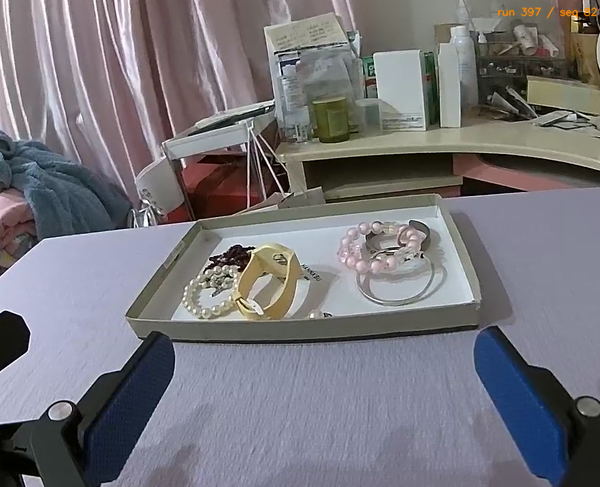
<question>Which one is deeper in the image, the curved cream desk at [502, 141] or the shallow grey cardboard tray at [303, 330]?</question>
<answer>the curved cream desk</answer>
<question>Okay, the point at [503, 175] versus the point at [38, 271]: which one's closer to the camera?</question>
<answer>the point at [38, 271]</answer>
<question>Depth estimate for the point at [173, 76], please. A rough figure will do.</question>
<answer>about 1.01 m</answer>
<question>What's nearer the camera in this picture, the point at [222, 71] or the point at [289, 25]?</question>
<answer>the point at [289, 25]</answer>
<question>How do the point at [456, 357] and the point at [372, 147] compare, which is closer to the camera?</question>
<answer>the point at [456, 357]</answer>
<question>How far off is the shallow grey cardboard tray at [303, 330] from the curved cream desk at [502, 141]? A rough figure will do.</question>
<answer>about 0.61 m</answer>
